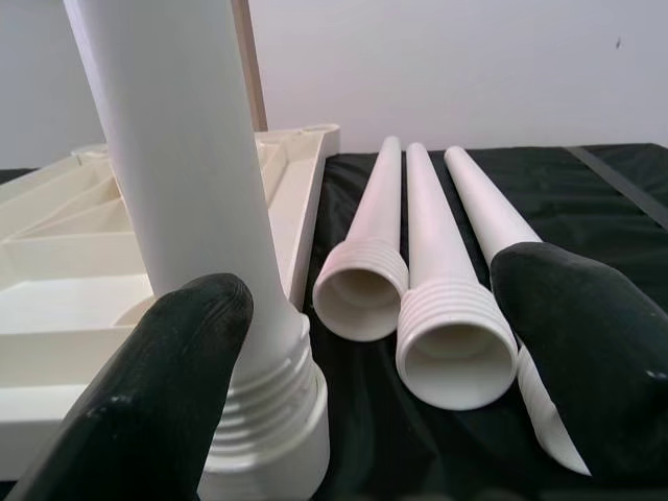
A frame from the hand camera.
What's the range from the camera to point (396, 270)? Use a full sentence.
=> Seen from the camera, point (396, 270) lies at a depth of 0.219 metres.
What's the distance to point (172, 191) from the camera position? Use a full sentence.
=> The camera sees point (172, 191) at a depth of 0.100 metres.
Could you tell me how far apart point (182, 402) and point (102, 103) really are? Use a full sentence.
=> Going straight from point (182, 402) to point (102, 103) covers 0.071 metres.
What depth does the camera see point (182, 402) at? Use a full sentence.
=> Point (182, 402) is at a depth of 0.064 metres.
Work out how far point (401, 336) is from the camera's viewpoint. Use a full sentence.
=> The range from the camera to point (401, 336) is 0.181 metres.
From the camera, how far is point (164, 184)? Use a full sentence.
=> Point (164, 184) has a depth from the camera of 0.099 metres.
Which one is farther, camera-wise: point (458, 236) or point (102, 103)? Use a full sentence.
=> Given point (458, 236) and point (102, 103), the farther one from the lens is point (458, 236).
